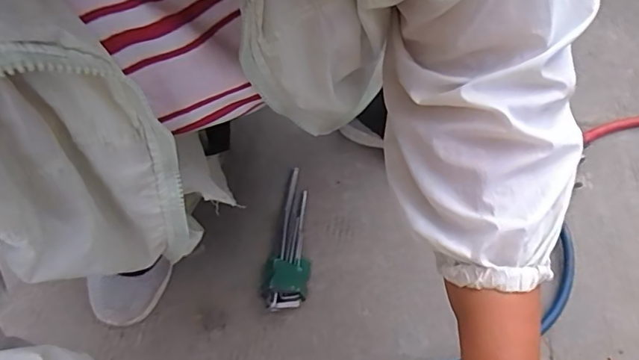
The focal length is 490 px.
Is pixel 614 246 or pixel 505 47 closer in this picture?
pixel 505 47

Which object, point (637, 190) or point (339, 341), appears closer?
point (339, 341)

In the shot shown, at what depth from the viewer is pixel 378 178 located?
0.706m

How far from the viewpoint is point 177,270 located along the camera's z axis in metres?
0.611

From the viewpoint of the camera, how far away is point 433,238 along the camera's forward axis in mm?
317

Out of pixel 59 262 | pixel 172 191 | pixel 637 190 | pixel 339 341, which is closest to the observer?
pixel 59 262

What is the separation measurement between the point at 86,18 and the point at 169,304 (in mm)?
436

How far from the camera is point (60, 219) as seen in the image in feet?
0.854

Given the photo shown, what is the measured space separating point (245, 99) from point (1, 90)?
133 mm

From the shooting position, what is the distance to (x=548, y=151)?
29.5 cm

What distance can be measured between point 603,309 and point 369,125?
372 mm

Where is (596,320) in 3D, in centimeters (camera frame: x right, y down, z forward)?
(32.9, 16.7, 58.0)

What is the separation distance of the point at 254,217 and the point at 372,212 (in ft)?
0.523

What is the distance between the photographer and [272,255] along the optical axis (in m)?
0.598

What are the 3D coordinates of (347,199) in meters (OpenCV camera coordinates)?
(0.039, 0.027, 0.677)

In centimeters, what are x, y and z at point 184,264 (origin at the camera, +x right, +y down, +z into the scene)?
(-17.1, 10.7, 61.9)

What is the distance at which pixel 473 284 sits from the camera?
0.308 m

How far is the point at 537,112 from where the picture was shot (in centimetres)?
30.5

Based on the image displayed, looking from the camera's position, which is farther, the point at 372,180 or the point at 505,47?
the point at 372,180

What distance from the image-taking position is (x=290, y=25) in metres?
0.264

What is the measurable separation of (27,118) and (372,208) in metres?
0.505

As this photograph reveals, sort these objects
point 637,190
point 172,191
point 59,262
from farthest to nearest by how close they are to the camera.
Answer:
1. point 637,190
2. point 172,191
3. point 59,262
